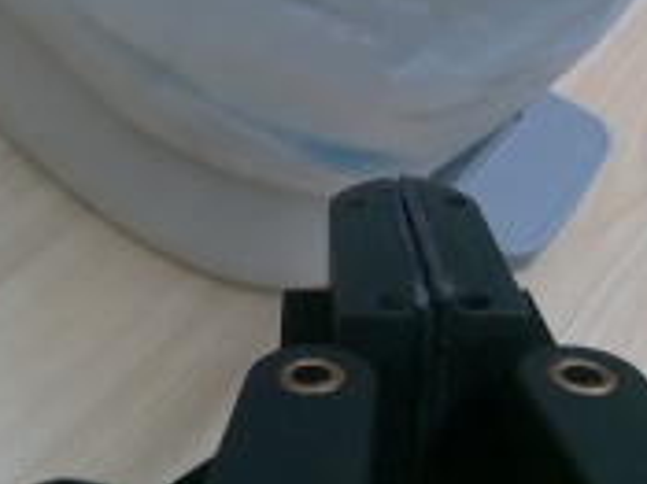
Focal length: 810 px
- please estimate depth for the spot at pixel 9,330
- roughly 21.3 cm
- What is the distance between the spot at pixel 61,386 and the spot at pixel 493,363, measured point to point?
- roughly 15.2 cm
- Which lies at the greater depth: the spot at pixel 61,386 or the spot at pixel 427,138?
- the spot at pixel 61,386
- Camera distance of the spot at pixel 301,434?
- roughly 6.6 cm
